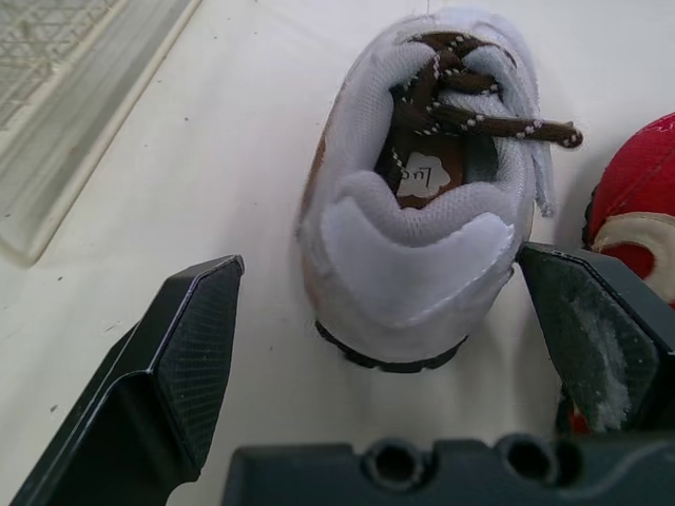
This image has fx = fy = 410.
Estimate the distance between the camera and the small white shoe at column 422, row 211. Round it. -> About 3 in
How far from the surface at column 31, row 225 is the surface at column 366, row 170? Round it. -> About 5 in
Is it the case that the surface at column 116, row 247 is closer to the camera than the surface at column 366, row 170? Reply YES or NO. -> NO
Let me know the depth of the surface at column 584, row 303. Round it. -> About 3 in
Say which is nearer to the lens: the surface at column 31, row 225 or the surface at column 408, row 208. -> The surface at column 408, row 208
